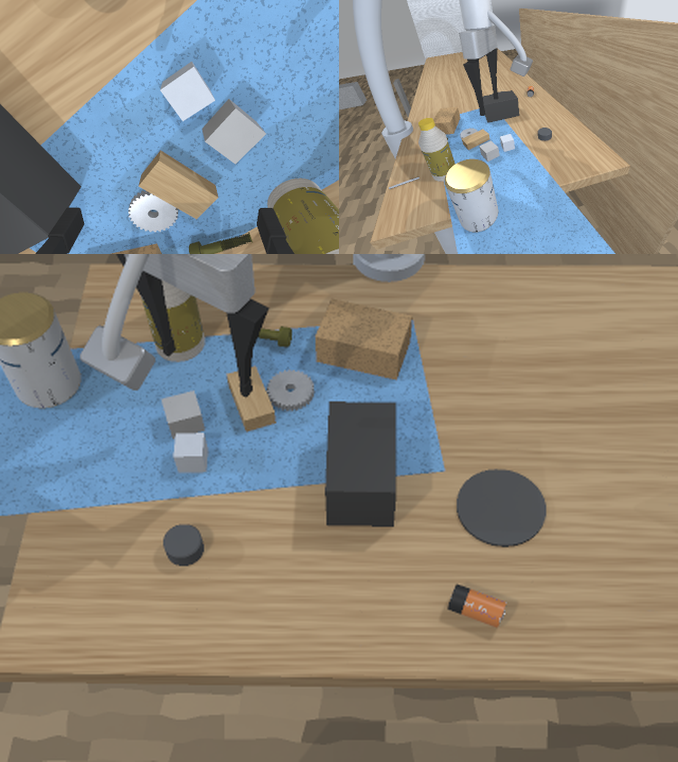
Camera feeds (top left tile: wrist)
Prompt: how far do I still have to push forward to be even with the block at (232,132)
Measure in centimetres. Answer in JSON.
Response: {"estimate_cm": 8.9}

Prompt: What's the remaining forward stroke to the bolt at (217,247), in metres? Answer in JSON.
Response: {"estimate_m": 0.102}

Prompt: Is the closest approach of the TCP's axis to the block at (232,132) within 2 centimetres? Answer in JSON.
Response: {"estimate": false}

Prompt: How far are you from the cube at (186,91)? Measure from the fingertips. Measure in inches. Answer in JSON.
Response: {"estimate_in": 3.7}

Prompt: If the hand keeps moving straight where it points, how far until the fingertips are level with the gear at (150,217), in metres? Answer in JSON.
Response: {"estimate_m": 0.105}

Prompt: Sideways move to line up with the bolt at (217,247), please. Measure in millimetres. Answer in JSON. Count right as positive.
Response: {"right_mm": 42}

